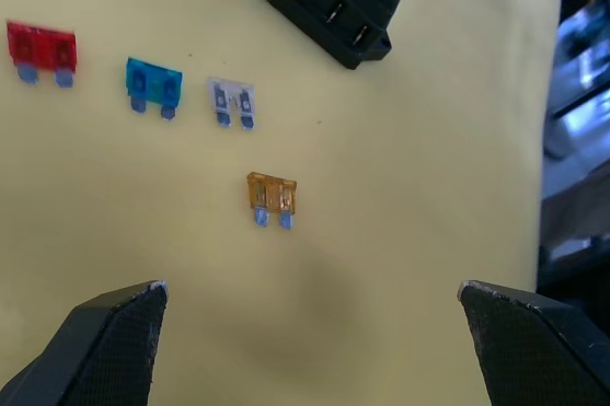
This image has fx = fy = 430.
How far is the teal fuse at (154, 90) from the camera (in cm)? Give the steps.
Physical size ≈ 1.8 cm
Edge pixels: (126, 82), (179, 98)
Size in the image = sqrt((179 - 126)^2 + (98 - 82)^2) = 55 px
Depth = focal length * physical size / size in the image = 430 * 1.8 / 55 = 14.1 cm
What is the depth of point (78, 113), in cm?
13.5
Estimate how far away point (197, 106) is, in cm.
15.7
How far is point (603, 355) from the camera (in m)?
0.07
